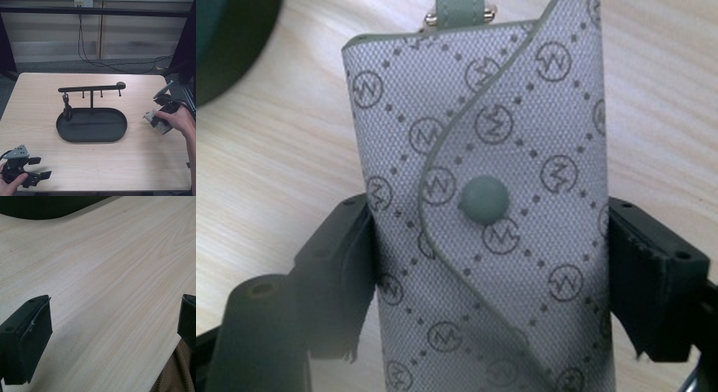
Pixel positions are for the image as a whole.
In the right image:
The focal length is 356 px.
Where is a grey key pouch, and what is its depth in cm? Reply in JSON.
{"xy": [490, 203], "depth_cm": 7.2}
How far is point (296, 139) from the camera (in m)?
0.168
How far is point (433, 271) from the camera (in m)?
0.078
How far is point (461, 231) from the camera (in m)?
0.075
